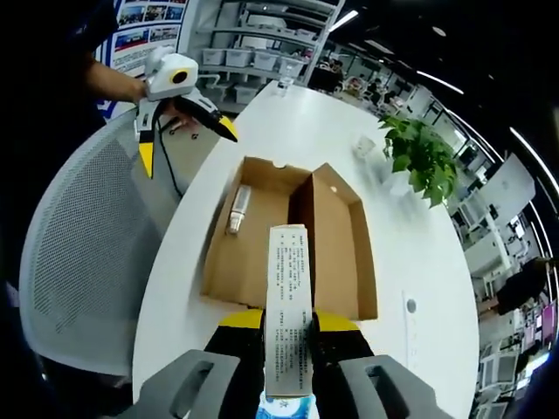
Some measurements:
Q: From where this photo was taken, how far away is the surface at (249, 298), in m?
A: It's roughly 0.293 m from the lens.
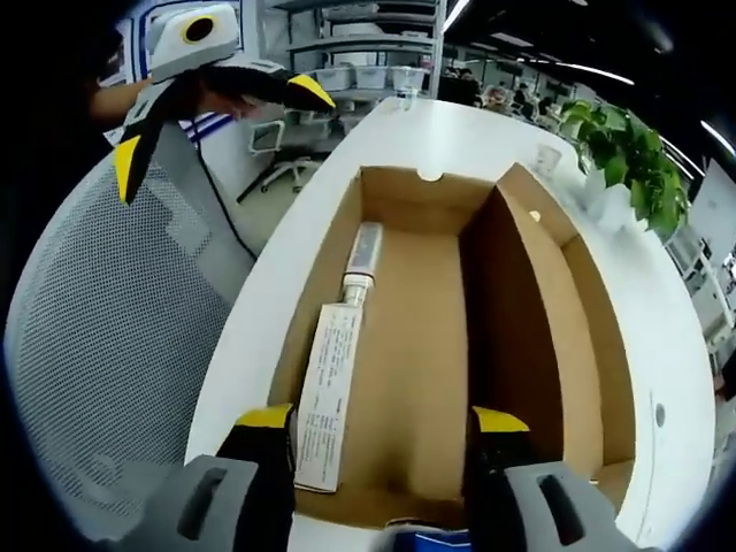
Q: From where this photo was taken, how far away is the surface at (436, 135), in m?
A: It's roughly 0.574 m from the lens.
